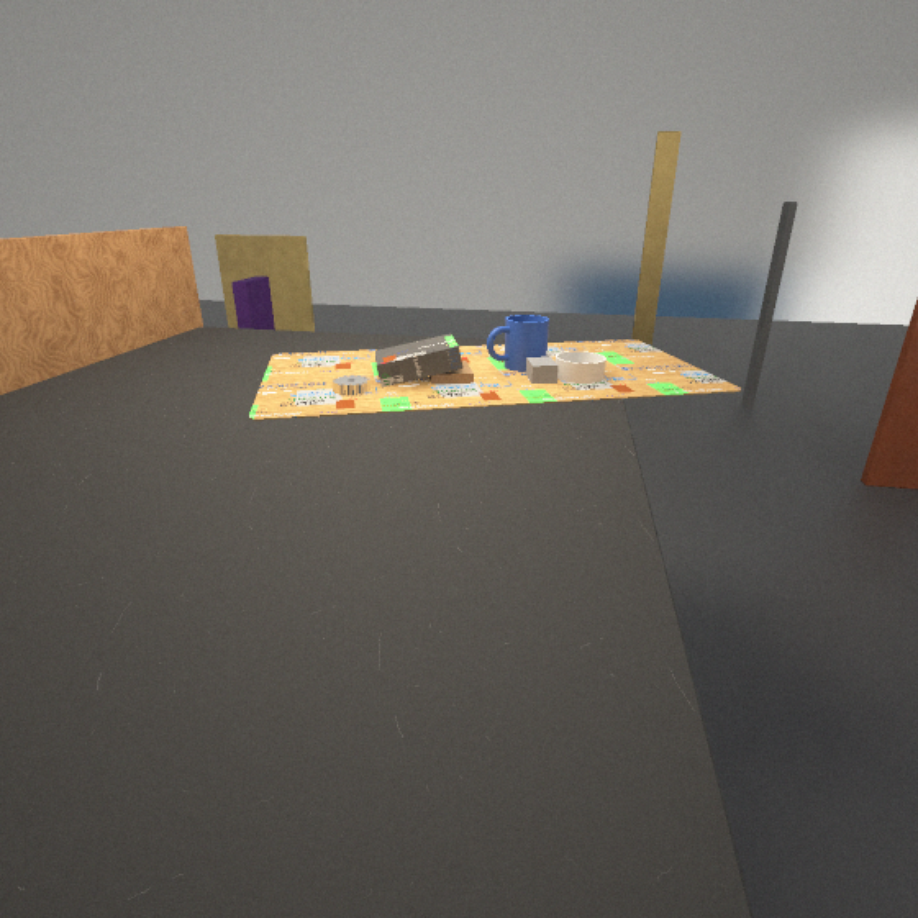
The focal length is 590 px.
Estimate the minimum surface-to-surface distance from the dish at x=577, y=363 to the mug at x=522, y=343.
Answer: 2.4 centimetres
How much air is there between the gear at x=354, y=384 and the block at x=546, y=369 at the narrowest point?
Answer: 22.9 centimetres
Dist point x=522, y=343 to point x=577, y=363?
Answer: 9.6 centimetres
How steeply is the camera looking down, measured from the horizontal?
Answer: 24°
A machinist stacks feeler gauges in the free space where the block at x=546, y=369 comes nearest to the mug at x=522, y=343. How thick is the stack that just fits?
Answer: 1.1 centimetres
